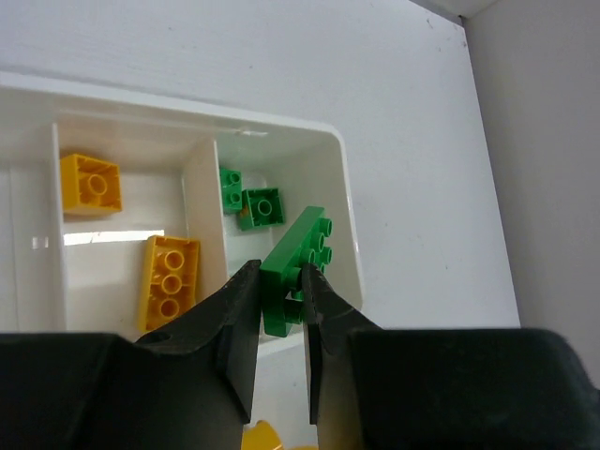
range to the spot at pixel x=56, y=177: 0.18 m
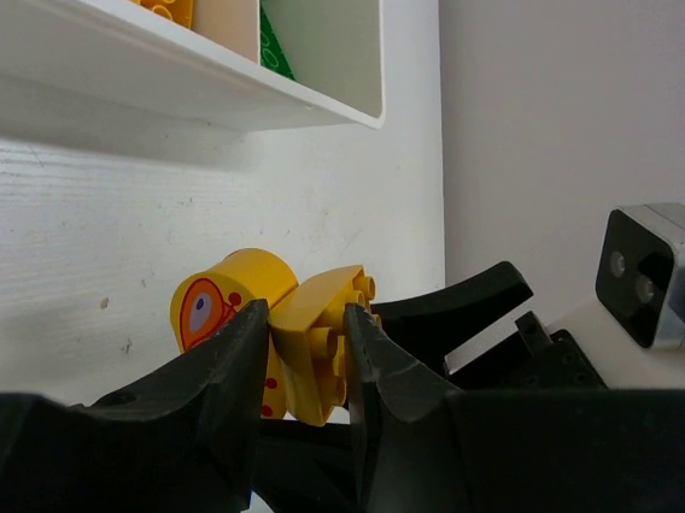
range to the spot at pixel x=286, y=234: 0.36 m
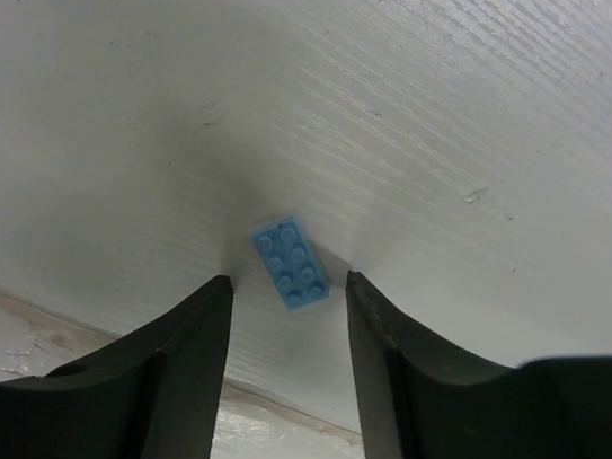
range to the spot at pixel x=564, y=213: 0.15 m
